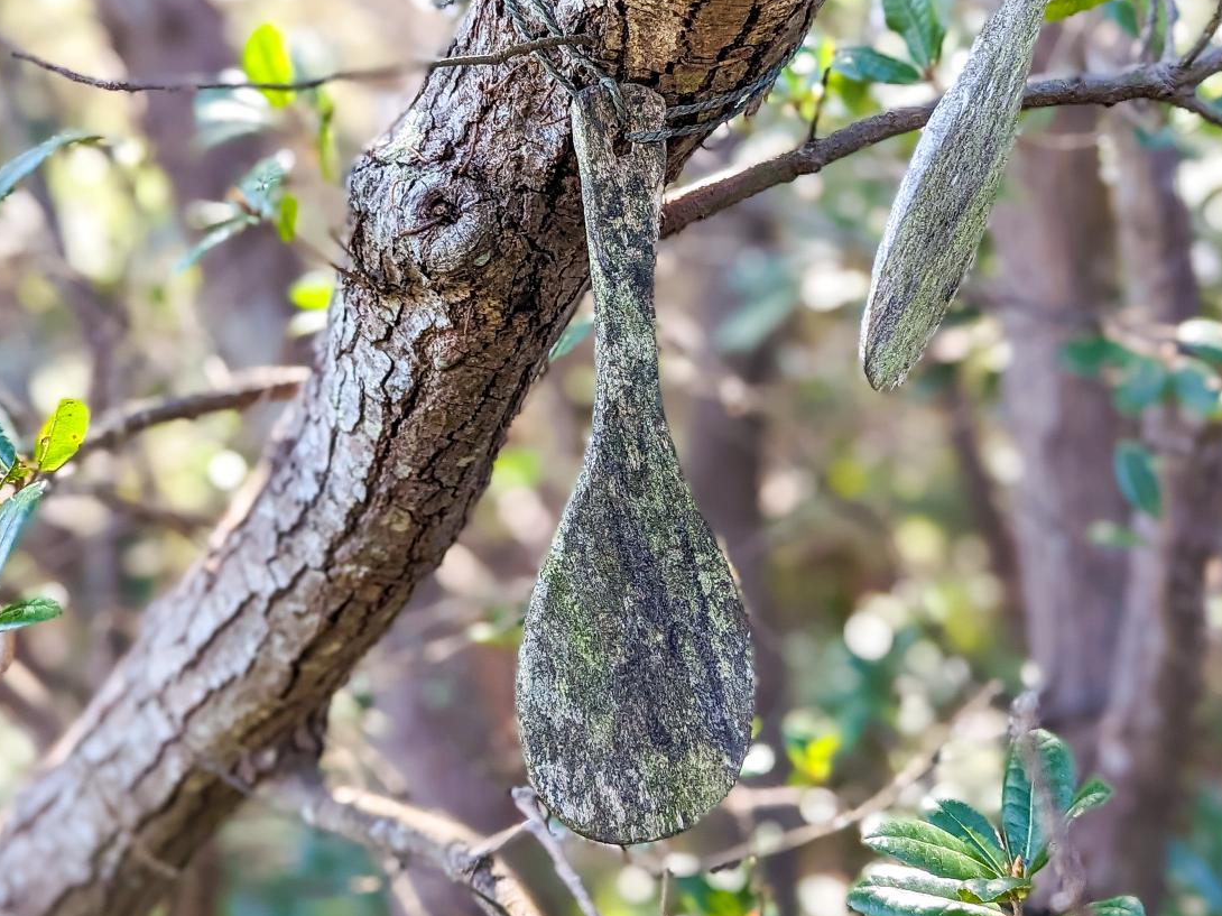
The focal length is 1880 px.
What's the as-the-crow-flies distance from the carved wooden utensil near (x=633, y=553) to point (x=595, y=617) in centimeters? 2.4 centimetres
At what distance from the camera does the carved wooden utensil near (x=633, y=553) appear in centimeters? 60.8 centimetres
Could you work out the distance between point (x=416, y=236) and point (x=953, y=221) in centimeters? 17.6 centimetres
From the camera, how far is point (x=599, y=718) in centimeters? 60.6 centimetres
depth from camera for point (x=416, y=236)
Report lengths in centimeters. 62.2 centimetres
